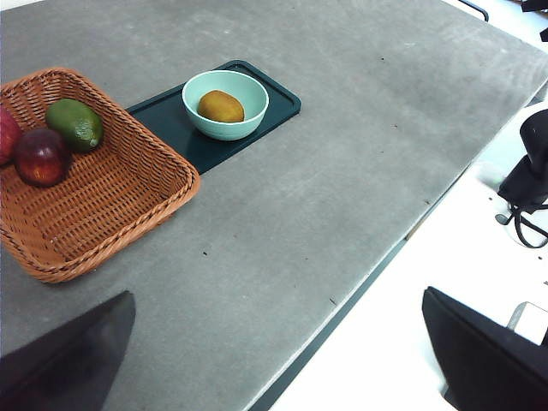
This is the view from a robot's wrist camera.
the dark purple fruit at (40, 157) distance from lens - 0.434 metres.
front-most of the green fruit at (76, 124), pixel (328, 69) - The green fruit at (76, 124).
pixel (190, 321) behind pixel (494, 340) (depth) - 0.318 metres.
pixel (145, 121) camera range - 0.576 metres.
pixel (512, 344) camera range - 0.086 metres.
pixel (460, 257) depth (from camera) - 0.508 metres.
